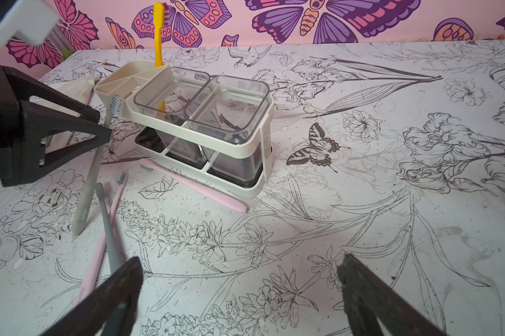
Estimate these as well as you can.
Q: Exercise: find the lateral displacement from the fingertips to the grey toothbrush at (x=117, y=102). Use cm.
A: 14.9 cm left
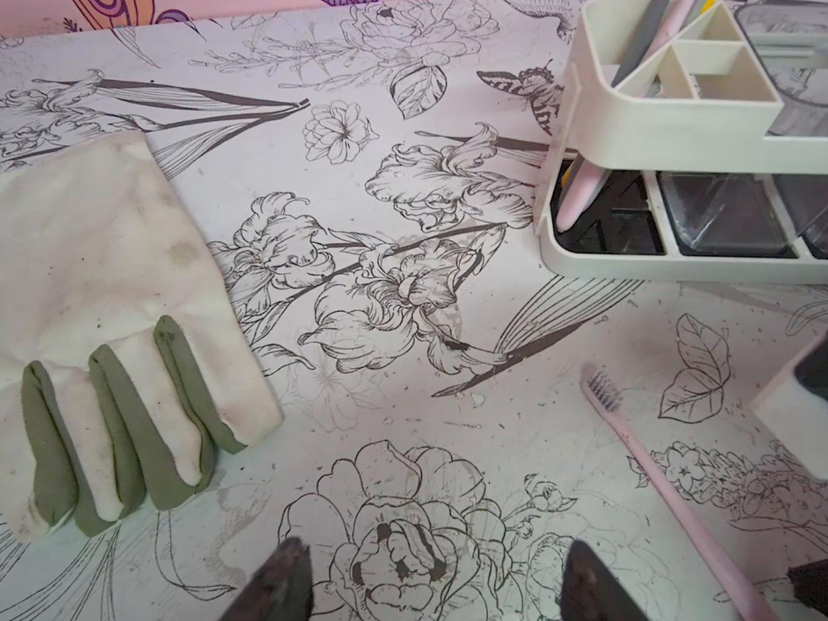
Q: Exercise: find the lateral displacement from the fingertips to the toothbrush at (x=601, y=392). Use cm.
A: 8.7 cm right
